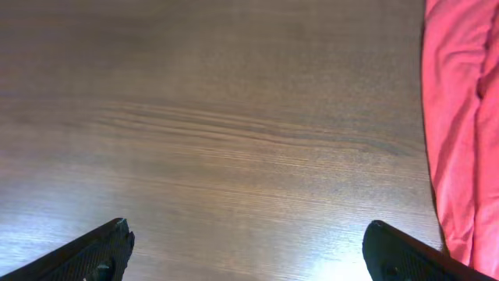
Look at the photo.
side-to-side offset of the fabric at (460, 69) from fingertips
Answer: right: 270 millimetres
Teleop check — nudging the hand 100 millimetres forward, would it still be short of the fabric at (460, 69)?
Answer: yes
